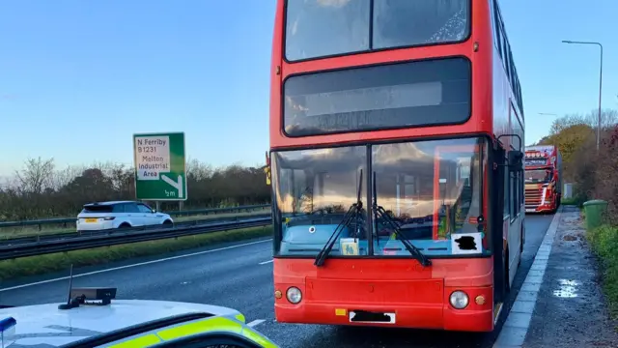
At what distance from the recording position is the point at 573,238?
17.7 metres

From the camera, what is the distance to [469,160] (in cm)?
570

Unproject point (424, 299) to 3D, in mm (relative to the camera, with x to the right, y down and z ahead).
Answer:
(1210, 1312, 5680)

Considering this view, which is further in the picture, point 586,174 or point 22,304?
point 586,174

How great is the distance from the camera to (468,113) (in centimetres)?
571

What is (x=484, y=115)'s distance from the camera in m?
5.68

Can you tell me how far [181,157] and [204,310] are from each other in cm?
1651

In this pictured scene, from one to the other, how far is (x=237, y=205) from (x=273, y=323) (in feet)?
119

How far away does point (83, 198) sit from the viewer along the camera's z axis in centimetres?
3031

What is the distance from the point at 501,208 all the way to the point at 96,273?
34.2ft

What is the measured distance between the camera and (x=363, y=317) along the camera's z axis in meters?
5.86

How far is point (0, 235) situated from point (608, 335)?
70.1 feet

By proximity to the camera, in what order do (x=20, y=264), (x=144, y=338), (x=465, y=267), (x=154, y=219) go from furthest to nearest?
(x=154, y=219)
(x=20, y=264)
(x=465, y=267)
(x=144, y=338)

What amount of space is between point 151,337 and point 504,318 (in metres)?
6.84

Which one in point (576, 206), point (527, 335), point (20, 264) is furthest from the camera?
point (576, 206)

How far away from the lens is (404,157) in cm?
590

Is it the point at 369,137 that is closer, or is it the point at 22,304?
the point at 369,137

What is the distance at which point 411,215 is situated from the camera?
582cm

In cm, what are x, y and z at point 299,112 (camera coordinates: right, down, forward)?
(-11, -72, 636)

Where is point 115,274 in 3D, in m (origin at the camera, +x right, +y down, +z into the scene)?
(-4.71, 2.43, 13.17)

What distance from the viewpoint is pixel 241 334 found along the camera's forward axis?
7.49 feet

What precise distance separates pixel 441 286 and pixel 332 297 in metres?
1.19

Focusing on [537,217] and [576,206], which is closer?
[537,217]
